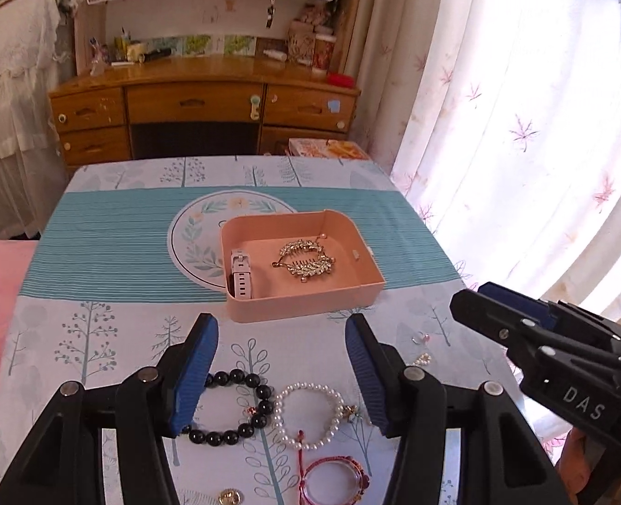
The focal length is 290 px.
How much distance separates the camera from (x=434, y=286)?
426 mm

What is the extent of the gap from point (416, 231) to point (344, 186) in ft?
0.566

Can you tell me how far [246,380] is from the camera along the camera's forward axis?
26.7 centimetres

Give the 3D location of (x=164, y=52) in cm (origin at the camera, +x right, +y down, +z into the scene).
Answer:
(-71.9, -102.5, 104.6)

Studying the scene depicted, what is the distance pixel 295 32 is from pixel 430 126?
95.4 centimetres

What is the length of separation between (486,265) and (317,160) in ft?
1.467

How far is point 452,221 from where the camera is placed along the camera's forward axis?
0.623m

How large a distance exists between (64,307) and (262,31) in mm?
1533

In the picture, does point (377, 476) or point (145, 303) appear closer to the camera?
point (377, 476)

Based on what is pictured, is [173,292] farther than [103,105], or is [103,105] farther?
[103,105]

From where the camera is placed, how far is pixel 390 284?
0.412 metres

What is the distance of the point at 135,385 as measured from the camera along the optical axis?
2.55 inches

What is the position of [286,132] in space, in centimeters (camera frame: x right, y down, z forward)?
(-8.7, -47.2, 104.9)

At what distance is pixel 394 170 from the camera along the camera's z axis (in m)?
0.903

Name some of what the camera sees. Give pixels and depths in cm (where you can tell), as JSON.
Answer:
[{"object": "wooden desk", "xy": [202, 108], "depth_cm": 89.9}, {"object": "tree-patterned cloth", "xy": [114, 246], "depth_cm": 34.8}, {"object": "small ring", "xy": [422, 338]}, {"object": "white pearl bracelet", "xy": [313, 413]}, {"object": "peach tray", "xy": [244, 309], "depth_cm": 30.0}, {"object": "gold leaf hair comb", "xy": [306, 259], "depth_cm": 40.8}]

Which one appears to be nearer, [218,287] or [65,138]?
[218,287]

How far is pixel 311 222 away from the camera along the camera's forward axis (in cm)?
42.2

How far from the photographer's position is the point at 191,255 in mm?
374
